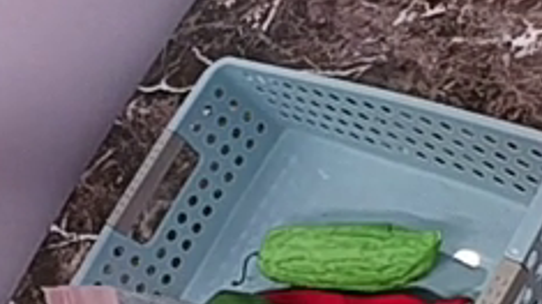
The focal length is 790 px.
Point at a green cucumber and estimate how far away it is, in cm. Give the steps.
Position in the image: (365, 259)
Edges: (350, 224), (350, 291)
Apparent span = 291 - 224 = 67 px
True span ~ 3.9 cm
Distance from the camera = focal length * true span / apparent span = 790 * 3.9 / 67 = 46.0 cm
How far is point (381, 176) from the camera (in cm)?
52.2
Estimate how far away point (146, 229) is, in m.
0.541
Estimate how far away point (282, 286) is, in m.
0.498
